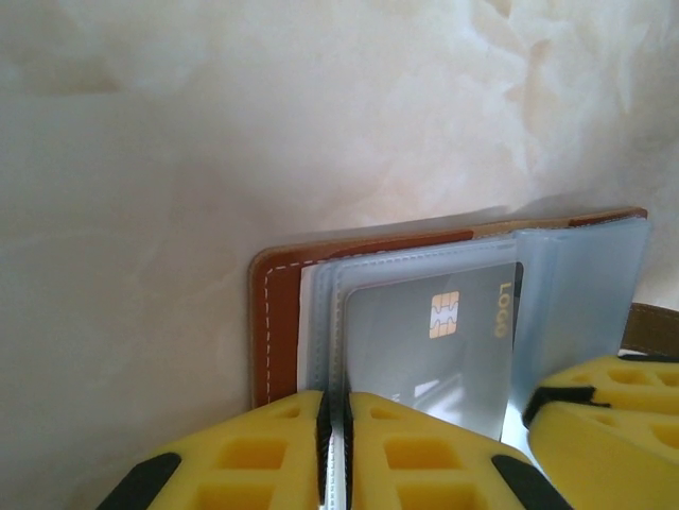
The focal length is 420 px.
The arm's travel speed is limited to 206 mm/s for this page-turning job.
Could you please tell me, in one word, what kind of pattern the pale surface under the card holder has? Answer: Marbled
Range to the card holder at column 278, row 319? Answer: 3.3 inches
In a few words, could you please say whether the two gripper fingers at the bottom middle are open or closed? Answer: Closed, or nearly so
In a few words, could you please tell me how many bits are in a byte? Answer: Eight bits
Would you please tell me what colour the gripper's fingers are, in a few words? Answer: Yellow with black parts
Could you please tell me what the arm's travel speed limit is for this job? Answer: The arm's travel speed limit is 206 mm/s.
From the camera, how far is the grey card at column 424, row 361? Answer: 4.1 inches
